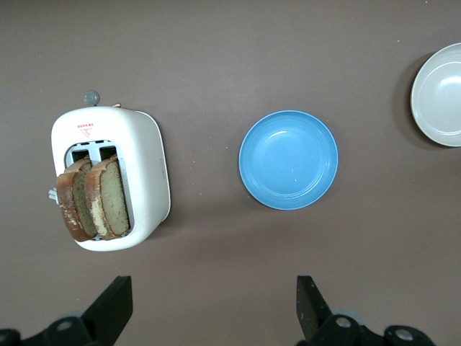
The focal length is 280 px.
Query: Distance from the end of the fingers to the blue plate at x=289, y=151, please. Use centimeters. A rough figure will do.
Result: I estimate 44 centimeters.
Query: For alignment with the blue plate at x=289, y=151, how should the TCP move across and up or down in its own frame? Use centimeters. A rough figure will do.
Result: The gripper should go 12 centimeters right and 8 centimeters up.
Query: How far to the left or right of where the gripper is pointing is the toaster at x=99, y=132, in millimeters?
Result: It comes to 184 millimeters left.
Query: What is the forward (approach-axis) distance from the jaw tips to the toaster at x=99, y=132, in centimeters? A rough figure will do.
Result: 25 centimeters along the approach axis.
